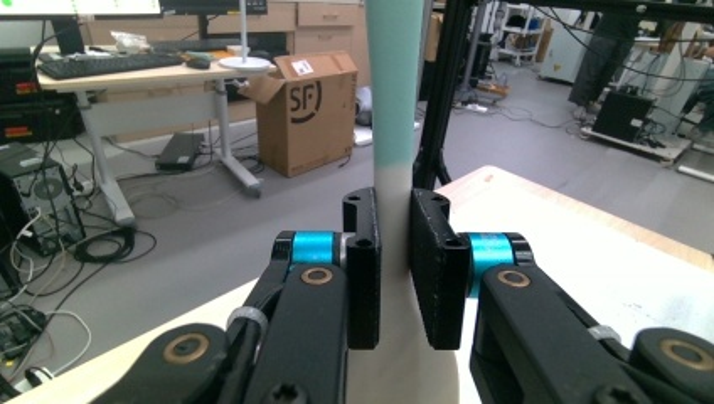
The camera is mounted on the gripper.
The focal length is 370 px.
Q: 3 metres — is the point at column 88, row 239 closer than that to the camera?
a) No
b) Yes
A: b
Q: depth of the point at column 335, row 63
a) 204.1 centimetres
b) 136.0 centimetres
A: a
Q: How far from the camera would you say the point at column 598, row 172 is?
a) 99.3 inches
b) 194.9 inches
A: a
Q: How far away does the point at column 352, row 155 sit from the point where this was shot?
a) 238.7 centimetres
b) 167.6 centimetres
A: a
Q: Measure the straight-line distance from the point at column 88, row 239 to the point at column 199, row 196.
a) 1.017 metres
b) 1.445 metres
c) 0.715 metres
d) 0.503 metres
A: d
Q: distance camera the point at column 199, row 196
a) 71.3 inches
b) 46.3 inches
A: a
